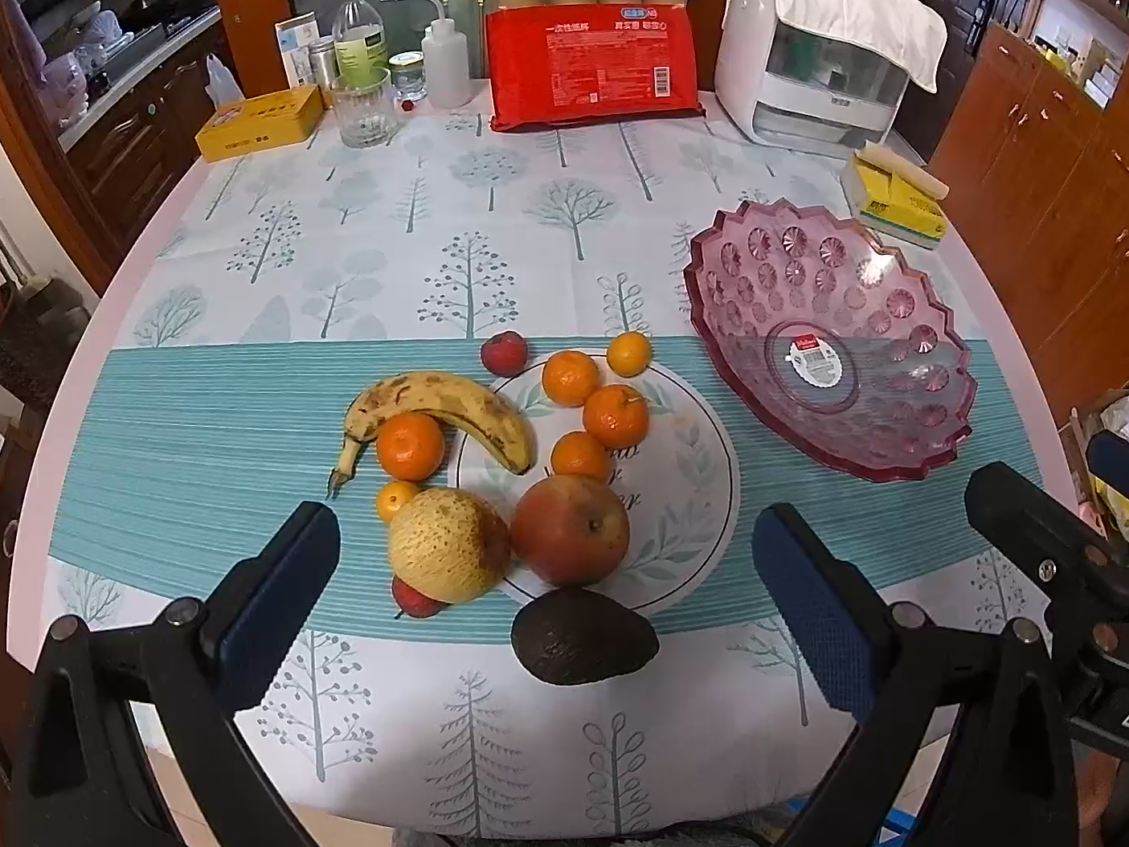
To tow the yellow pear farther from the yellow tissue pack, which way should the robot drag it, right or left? Left
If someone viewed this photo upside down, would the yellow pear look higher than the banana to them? Yes
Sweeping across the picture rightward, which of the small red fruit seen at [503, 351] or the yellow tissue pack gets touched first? The small red fruit
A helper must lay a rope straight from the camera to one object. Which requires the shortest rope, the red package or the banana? The banana
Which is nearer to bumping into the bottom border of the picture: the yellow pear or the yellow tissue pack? The yellow pear
